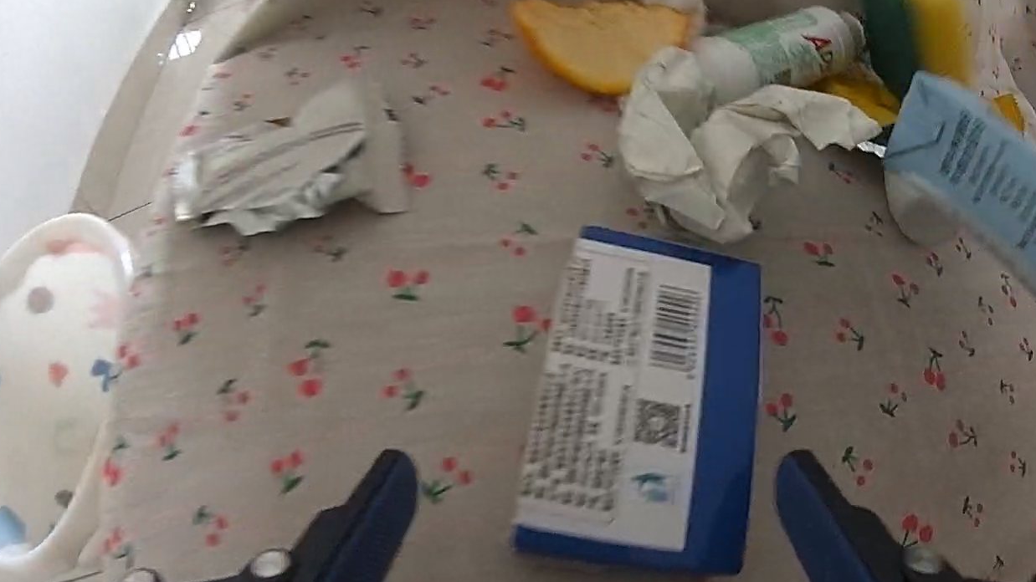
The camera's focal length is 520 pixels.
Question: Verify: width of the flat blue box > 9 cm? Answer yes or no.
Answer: No.

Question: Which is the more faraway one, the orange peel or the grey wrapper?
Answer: The orange peel.

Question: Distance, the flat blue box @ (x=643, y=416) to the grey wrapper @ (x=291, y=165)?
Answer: Around 14.0 cm.

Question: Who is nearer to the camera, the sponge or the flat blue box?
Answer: The flat blue box.

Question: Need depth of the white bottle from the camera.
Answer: Around 19.2 cm.

